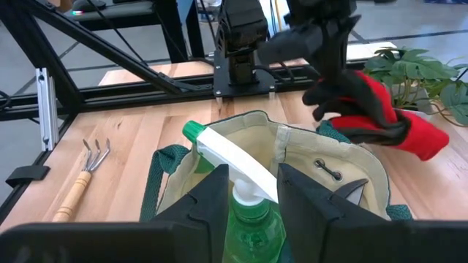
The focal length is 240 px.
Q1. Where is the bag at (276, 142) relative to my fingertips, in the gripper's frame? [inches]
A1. 1.2 inches right; 1.1 inches down; 4.1 inches forward

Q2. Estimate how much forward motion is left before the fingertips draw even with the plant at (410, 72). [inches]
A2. roughly 7.7 inches

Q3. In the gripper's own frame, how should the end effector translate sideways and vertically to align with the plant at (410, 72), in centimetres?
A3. 20.4 centimetres right; 2.4 centimetres up

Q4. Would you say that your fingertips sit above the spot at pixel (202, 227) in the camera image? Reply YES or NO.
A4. YES

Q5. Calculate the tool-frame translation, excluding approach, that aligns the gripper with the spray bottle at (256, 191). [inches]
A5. 0.2 inches right; 1.5 inches down

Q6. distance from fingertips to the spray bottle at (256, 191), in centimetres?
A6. roughly 5.8 centimetres

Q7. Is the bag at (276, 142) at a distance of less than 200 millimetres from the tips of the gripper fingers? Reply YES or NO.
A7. YES

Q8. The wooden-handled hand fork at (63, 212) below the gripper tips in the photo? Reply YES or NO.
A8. YES

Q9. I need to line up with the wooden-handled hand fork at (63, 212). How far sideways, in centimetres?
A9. 23.3 centimetres left

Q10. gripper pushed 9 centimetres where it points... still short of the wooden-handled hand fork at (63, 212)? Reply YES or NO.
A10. YES

